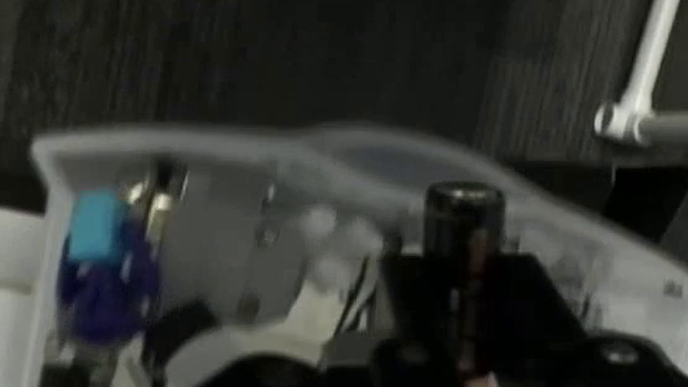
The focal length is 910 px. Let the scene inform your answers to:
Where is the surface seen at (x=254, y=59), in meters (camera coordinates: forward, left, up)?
(1.124, 0.111, 0.162)

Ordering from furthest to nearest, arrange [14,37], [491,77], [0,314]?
1. [491,77]
2. [14,37]
3. [0,314]

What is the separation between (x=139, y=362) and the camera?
20.7 centimetres

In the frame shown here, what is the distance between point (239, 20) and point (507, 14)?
0.349 meters

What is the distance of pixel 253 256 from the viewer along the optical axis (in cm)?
21.1

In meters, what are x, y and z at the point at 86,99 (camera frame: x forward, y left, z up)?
(1.075, 0.306, 0.111)

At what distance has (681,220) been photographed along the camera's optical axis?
4.251 feet

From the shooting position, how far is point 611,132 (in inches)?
48.13

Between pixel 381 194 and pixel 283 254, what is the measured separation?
0.089 ft

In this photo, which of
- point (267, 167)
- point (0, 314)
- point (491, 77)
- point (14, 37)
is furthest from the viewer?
point (491, 77)

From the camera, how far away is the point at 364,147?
8.10 inches

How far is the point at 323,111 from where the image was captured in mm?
1144

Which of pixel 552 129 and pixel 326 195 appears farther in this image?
pixel 552 129

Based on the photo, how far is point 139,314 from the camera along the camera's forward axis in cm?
20.5

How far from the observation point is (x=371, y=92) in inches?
45.67

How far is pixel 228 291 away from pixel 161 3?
3.091ft

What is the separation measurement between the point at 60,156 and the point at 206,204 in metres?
0.037

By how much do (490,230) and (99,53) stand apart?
0.989 metres

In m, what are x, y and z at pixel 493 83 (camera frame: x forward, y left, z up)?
(1.203, -0.192, 0.141)

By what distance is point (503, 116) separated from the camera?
1.206m

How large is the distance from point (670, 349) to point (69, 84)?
37.66 inches

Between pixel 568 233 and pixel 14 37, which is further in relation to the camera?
pixel 14 37

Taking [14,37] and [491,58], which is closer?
[14,37]
